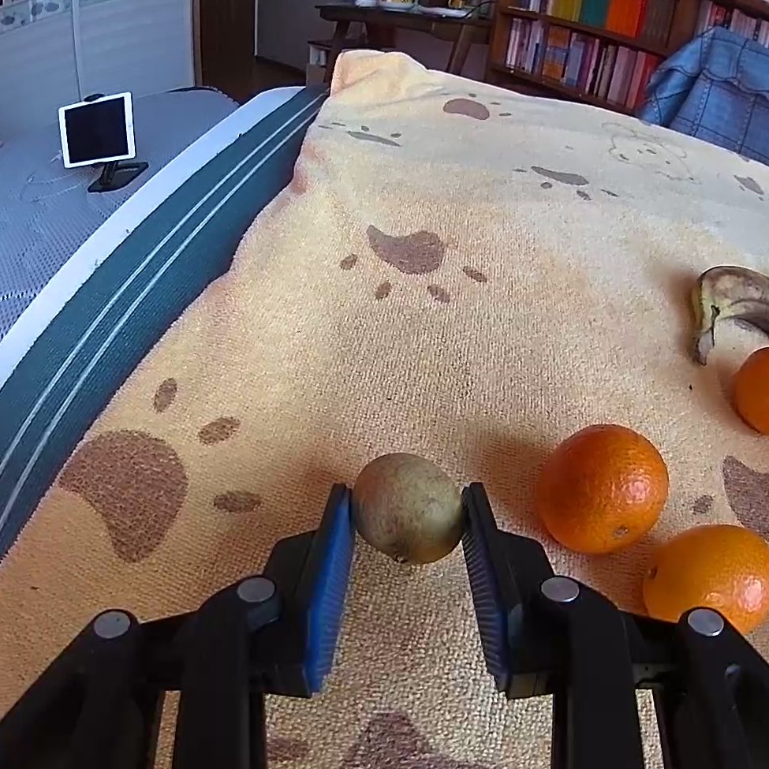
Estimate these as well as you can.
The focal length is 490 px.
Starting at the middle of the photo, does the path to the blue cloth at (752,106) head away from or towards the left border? away from
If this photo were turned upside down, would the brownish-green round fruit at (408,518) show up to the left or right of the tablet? left
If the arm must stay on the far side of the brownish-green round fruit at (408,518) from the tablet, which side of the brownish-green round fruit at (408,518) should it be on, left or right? right
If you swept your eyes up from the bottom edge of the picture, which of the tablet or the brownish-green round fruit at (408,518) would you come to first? the brownish-green round fruit
